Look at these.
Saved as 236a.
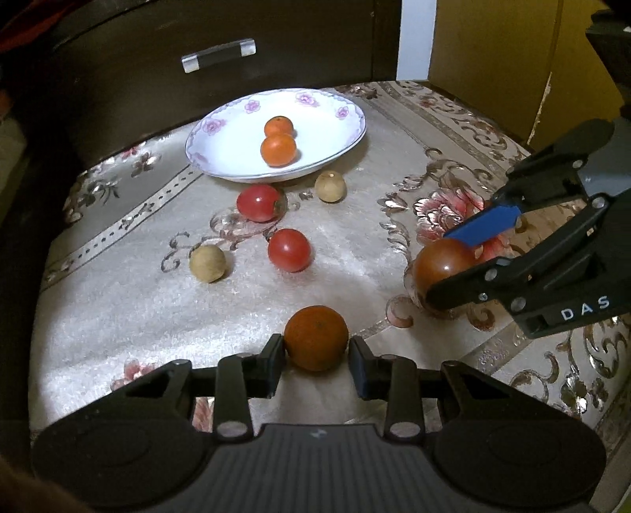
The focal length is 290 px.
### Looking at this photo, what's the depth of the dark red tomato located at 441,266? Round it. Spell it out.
Sixteen centimetres

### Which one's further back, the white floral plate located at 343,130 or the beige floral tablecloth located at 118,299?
The white floral plate

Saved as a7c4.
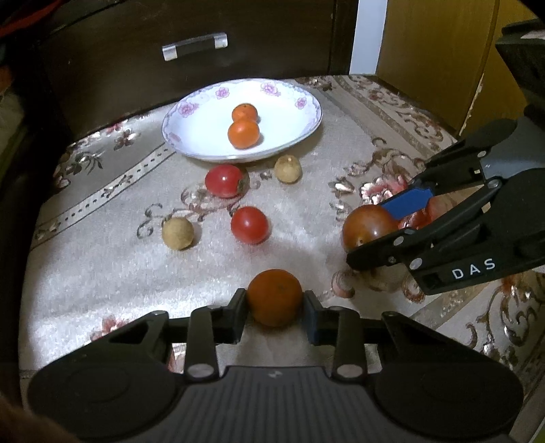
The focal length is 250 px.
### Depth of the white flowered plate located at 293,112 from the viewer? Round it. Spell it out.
Twenty-nine centimetres

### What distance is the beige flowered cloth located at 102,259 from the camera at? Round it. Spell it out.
Nineteen centimetres

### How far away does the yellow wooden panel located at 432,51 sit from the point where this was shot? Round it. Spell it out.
Fifty-three centimetres

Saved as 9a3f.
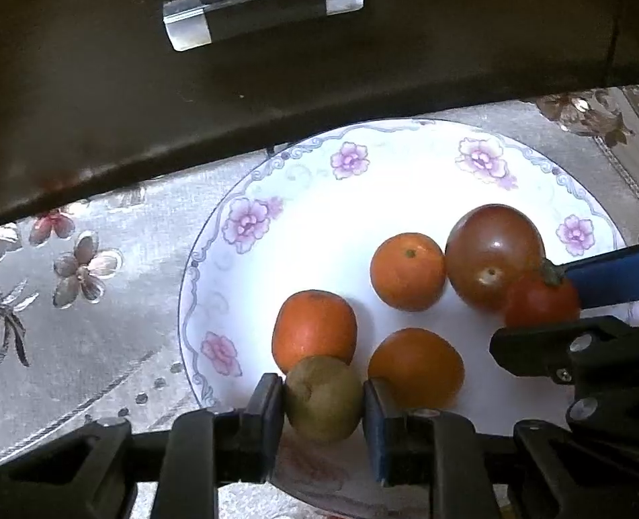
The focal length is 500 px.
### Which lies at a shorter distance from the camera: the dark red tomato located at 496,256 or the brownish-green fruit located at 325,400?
The brownish-green fruit

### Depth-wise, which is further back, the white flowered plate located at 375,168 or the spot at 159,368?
The white flowered plate located at 375,168

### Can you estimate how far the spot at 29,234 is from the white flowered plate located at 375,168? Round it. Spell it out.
Twenty centimetres

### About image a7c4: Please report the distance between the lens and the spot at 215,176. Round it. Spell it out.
Twenty-one centimetres

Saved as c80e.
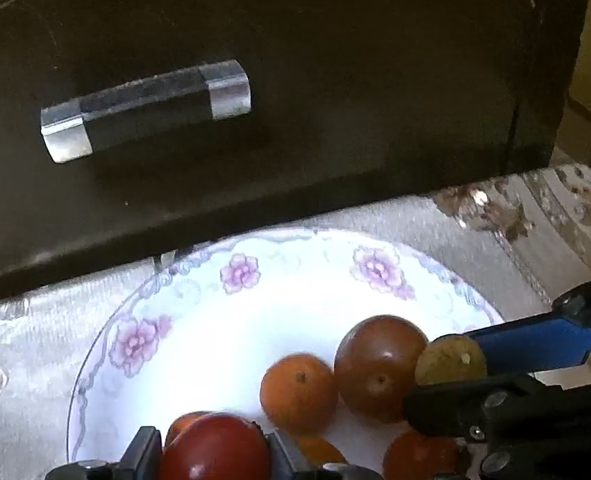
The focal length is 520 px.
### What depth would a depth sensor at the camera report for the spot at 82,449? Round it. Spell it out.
Seventeen centimetres

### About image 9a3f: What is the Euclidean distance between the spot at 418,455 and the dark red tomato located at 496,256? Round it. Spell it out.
Nine centimetres

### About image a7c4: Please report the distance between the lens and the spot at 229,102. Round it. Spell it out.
Thirty-one centimetres

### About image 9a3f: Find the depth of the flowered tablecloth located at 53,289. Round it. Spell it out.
Twenty-four centimetres

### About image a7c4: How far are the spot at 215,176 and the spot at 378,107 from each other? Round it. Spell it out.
Twenty-eight centimetres

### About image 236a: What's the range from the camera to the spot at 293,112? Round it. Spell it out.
Thirty-one centimetres

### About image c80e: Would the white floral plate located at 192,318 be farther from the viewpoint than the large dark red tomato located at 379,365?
Yep

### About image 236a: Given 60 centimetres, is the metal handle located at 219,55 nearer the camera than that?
Yep

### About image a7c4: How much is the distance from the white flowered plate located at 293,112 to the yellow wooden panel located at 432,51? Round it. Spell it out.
Seventy centimetres

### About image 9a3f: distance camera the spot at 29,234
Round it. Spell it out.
Twenty-six centimetres

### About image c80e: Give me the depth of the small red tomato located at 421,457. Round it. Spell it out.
Seventeen centimetres

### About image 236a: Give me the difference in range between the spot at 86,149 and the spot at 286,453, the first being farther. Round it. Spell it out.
Twenty-three centimetres

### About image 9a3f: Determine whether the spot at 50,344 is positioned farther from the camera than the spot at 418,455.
Yep

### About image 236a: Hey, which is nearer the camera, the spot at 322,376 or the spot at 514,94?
The spot at 322,376

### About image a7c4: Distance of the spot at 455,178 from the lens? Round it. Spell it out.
Fourteen centimetres

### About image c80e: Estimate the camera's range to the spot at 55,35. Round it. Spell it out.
Eighteen centimetres

